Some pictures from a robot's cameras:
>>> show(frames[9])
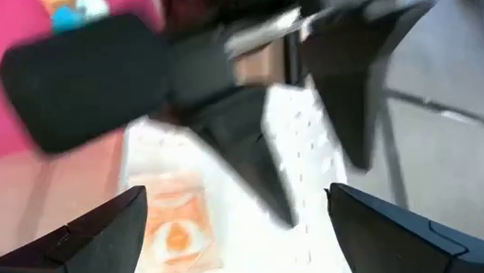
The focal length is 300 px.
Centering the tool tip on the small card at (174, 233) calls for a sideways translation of 1.9 in to the left.
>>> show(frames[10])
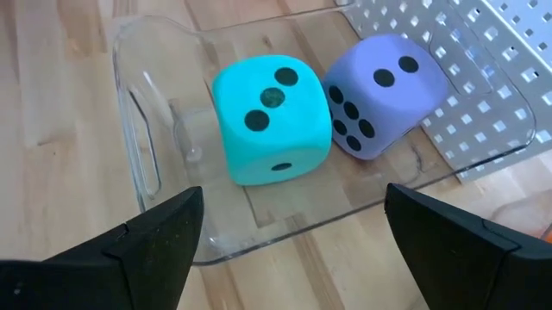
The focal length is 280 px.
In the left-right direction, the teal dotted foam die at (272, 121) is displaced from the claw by 0.5 in to the left.
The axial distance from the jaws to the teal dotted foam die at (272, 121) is 3.7 in.
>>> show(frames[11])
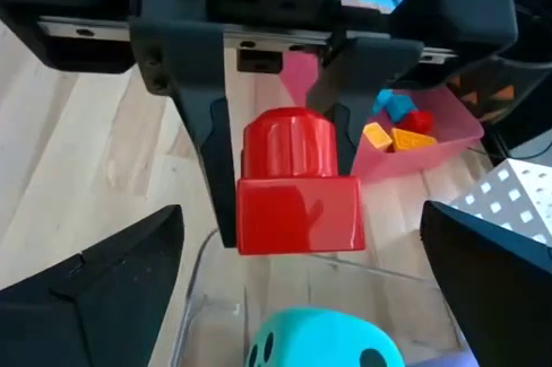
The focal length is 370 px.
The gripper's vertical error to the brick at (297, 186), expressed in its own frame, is 0.7 in up.
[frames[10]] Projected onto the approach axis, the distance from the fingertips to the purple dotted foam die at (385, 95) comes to 4.6 in.
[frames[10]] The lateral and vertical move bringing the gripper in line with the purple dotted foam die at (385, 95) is 2.8 in to the right and 0.9 in up.
